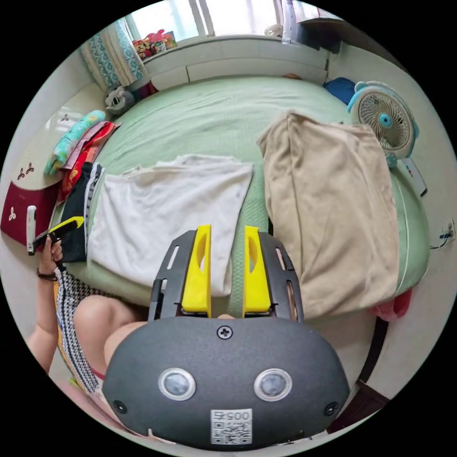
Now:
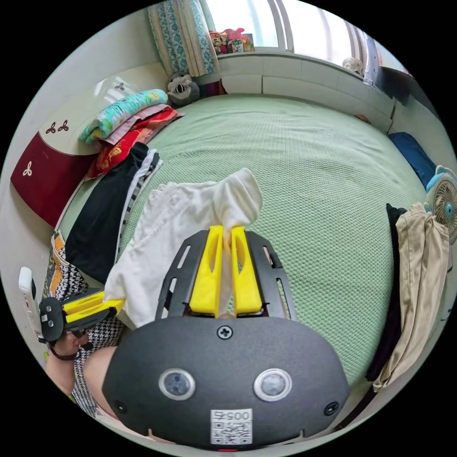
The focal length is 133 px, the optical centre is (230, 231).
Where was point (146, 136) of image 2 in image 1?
[93, 153]
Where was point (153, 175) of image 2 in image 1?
[100, 179]
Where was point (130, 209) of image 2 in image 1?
[89, 206]
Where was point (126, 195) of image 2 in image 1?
[84, 200]
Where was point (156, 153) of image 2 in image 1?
[98, 165]
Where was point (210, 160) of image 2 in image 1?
[130, 156]
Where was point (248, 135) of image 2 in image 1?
[157, 127]
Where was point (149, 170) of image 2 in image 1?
[96, 177]
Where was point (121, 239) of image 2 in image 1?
[87, 227]
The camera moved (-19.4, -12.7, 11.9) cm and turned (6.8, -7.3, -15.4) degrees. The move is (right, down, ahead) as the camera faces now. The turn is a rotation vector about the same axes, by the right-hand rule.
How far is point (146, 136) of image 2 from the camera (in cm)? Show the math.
Same point in image 1: (93, 153)
Lens distortion: too large to triangulate
Depth ≈ 52.2 cm
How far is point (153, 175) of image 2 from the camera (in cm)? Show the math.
Same point in image 1: (100, 179)
Lens distortion: too large to triangulate
Depth ≈ 36.2 cm
